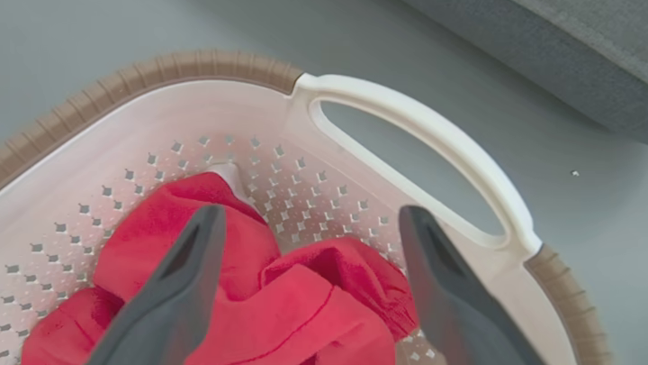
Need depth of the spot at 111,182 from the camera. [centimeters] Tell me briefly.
Maybe 22 cm.

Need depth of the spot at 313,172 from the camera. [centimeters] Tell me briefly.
Maybe 23 cm.

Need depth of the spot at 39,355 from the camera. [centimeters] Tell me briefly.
Maybe 23 cm.

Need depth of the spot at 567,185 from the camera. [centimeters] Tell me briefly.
Maybe 41 cm.

